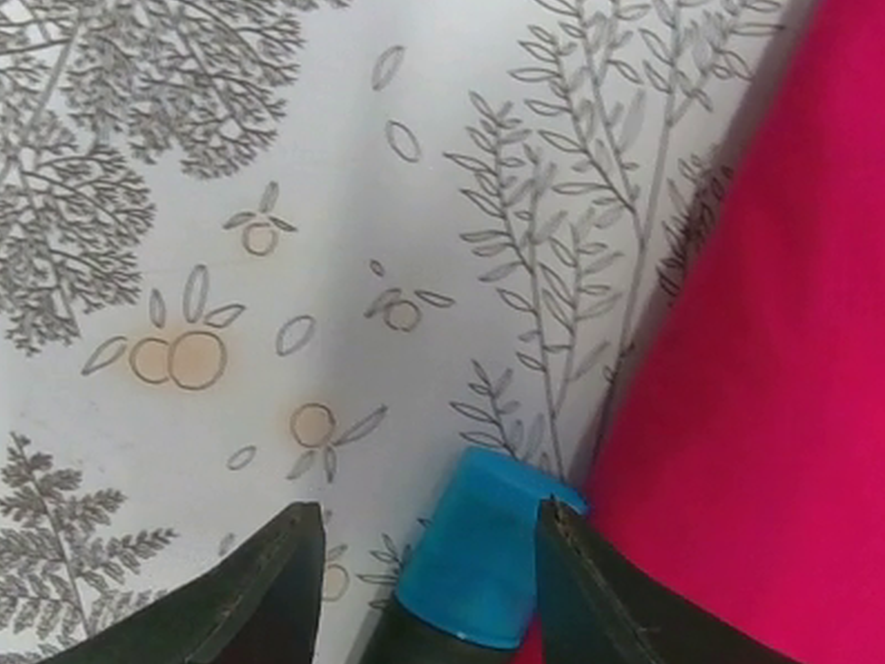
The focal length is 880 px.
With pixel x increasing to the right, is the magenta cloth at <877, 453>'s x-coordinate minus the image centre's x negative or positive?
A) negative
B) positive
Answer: B)
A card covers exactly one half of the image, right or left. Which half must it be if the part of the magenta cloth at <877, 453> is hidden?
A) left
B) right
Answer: B)
